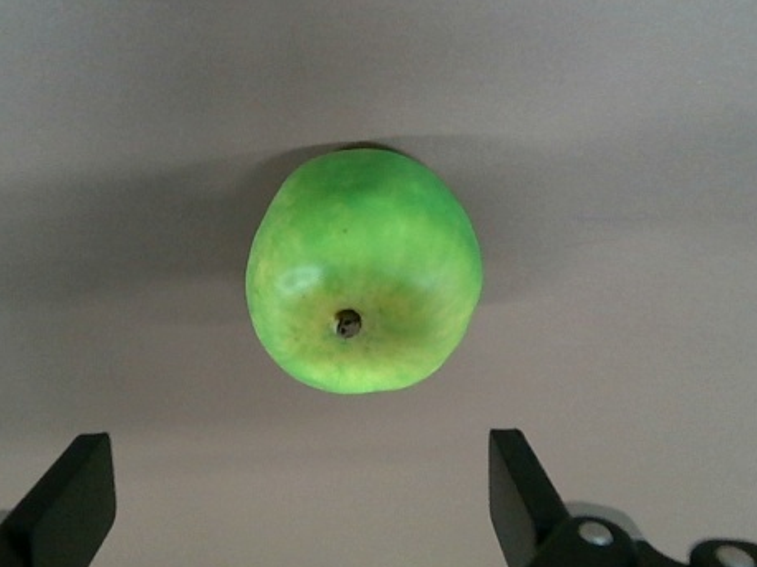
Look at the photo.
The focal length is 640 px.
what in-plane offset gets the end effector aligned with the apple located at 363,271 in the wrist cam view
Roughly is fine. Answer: 2 cm right and 4 cm up, roughly.
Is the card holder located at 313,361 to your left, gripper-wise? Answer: The camera can't see the card holder from here.
